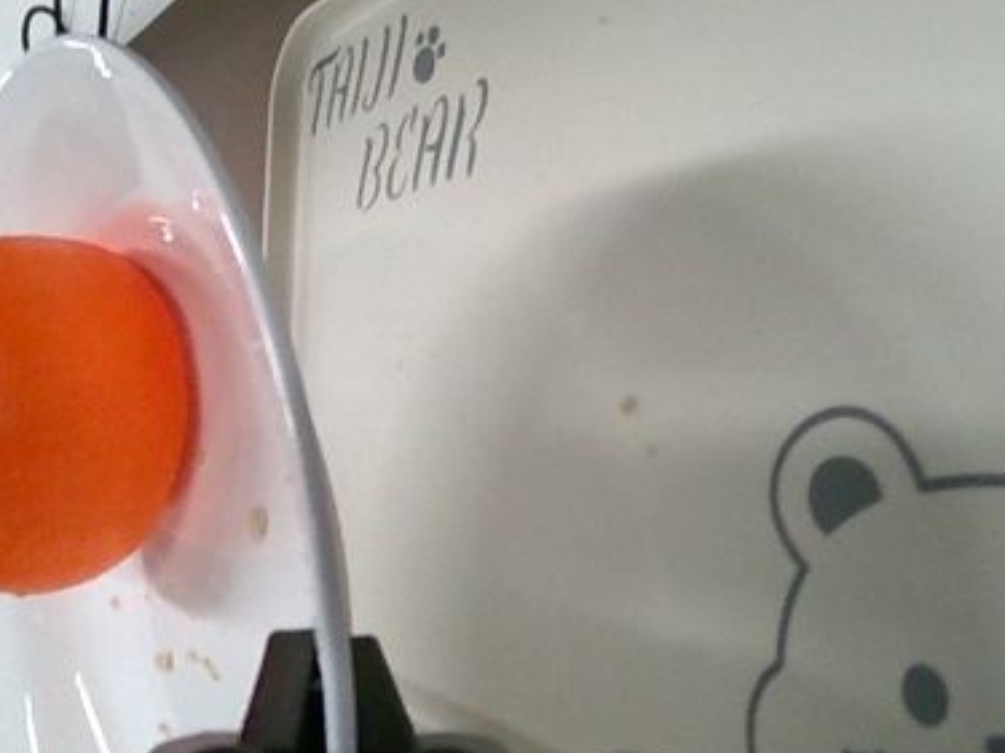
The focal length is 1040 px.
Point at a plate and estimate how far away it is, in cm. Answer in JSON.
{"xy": [71, 679], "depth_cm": 26.2}
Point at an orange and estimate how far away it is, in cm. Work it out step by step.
Position in the image: (30, 384)
Edges: (2, 588), (52, 238)
Size in pixels = sqrt((52 - 2)**2 + (588 - 238)**2) = 354 px
True size ~ 6.9 cm
Distance = focal length * true size / size in pixels = 1040 * 6.9 / 354 = 20.3 cm
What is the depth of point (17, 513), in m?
0.192
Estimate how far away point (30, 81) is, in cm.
21.1
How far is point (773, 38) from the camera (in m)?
0.221
